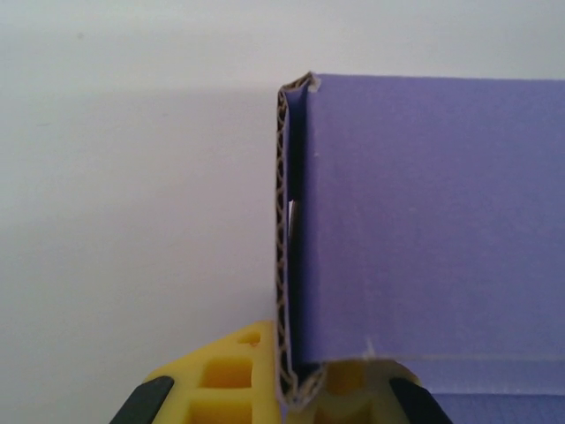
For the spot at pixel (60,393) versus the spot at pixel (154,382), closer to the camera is the spot at pixel (154,382).
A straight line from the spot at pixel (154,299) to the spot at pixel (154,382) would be 75 mm long.
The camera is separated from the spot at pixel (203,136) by 167 mm.
